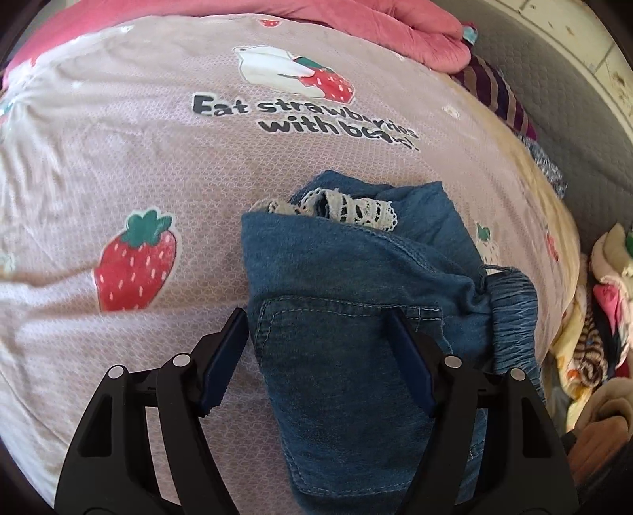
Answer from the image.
In terms of distance to the camera, which is greater: the surface at <208, 100> or the surface at <269, 217>?
1. the surface at <208, 100>
2. the surface at <269, 217>
1.
Am I right that the large printed strawberry seen at <136, 265> is closer to the camera than the surface at <368, 414>, or not?
1. No
2. Yes
1.
How far away from the viewer does the surface at <257, 317> sit?
1. 7.6 inches
2. 15.4 inches
3. 3.8 inches
4. 1.9 inches
3.
Between the large printed strawberry seen at <136, 265> and the surface at <456, 149>, how far is it?
1. 15.0 inches
2. 25.5 inches
1.
Tell me how far into the scene the surface at <114, 245> sits, measured from the camera.
1. 4.5 inches
2. 2.5 inches
1.
how far away is the surface at <185, 239> from the camera in this shot
1. 5.2 inches
2. 0.7 inches
3. 1.3 inches
4. 2.6 inches
1.
What is the distance between the camera and the surface at <456, 149>?
1. 4.6 inches
2. 17.3 inches
3. 7.1 inches
4. 11.1 inches
4.
